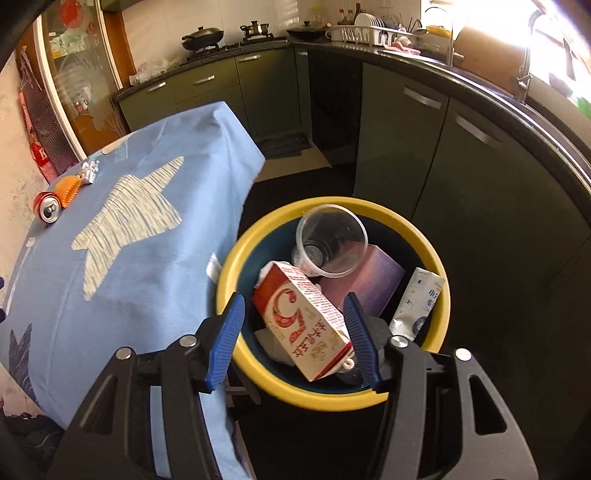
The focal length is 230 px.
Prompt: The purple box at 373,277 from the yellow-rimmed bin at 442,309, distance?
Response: 8.1 centimeters

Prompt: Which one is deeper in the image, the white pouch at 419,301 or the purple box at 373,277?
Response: the purple box

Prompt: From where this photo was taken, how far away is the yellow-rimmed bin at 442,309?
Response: 17.4 centimeters

